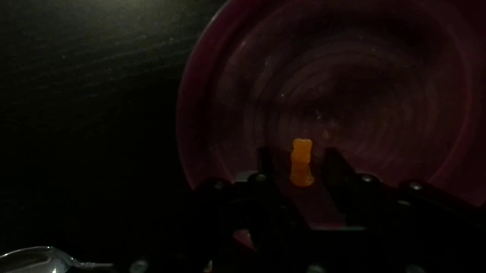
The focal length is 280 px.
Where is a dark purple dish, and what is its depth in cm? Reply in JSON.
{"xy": [197, 94], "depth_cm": 15.1}
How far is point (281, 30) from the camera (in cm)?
14.7
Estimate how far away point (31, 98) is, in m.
0.17
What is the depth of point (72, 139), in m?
0.18
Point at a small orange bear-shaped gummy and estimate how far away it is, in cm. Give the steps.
Location: (302, 163)
Endpoints: (302, 138), (302, 187)
Span in the image = 187 - 138 = 49 px
Actual span ~ 3.0 cm
Distance from the camera = focal length * actual span / span in the image = 280 * 3.0 / 49 = 17.1 cm
